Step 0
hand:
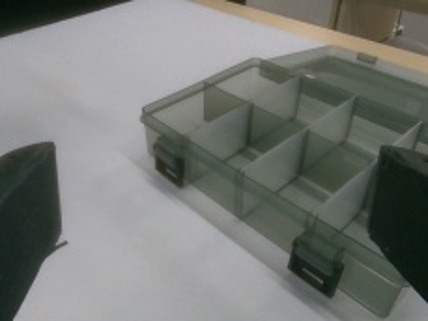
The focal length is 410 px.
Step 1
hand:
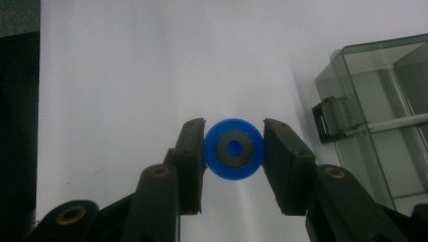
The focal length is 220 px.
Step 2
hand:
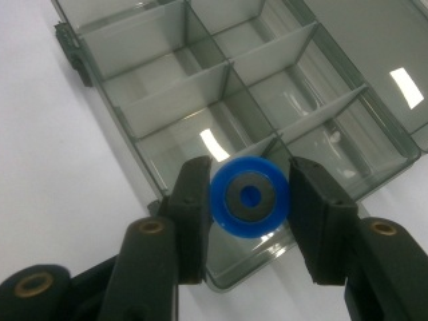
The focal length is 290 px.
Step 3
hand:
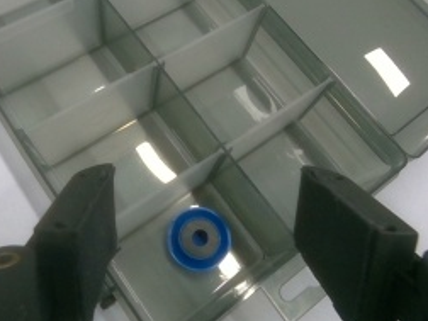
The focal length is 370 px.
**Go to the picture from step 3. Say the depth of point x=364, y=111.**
It's roughly 17.3 centimetres from the lens.

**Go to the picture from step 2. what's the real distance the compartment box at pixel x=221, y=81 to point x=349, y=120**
I get 9.2 centimetres.

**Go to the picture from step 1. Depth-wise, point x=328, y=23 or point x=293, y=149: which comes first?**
Looks like point x=293, y=149.

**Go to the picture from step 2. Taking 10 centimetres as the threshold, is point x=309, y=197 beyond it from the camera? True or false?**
False.

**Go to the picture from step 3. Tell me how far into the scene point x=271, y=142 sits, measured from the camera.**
Depth: 20.1 centimetres.

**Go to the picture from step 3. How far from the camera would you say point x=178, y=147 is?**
I'd estimate 18.8 centimetres.

